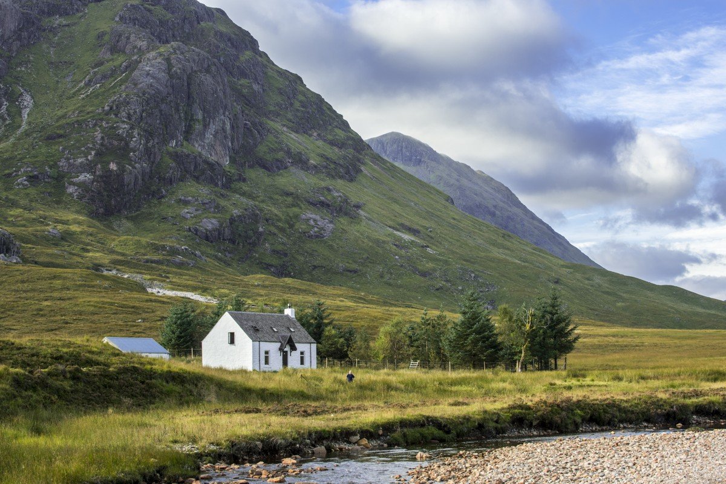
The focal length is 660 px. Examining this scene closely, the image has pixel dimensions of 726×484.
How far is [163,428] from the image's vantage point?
1342 inches

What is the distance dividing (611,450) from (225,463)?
65.6 feet

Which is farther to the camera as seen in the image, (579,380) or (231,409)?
(579,380)

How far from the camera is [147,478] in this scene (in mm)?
27328

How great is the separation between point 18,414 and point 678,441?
118 ft

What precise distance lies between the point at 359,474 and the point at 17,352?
24.3 metres

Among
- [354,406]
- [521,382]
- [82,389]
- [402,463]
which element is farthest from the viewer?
[521,382]

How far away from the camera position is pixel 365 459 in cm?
3438

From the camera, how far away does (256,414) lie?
136ft

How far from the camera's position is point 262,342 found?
75.3 meters

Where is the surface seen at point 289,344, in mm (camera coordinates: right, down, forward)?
(-8867, 12406, 79312)

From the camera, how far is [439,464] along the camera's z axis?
1268 inches

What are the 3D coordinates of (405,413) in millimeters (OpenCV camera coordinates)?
(2816, 11466, 44031)

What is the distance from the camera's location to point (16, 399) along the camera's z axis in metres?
35.5

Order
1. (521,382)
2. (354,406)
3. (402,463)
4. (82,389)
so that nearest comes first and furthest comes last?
(402,463) → (82,389) → (354,406) → (521,382)

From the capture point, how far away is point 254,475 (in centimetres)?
2941

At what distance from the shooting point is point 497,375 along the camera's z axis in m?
66.0

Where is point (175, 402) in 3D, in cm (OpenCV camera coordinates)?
(-1235, 1058, 4322)

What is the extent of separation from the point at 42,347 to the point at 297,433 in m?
19.4

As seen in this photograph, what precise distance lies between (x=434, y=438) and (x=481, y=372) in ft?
93.9

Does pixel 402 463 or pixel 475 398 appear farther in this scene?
pixel 475 398

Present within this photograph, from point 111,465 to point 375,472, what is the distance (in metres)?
11.7
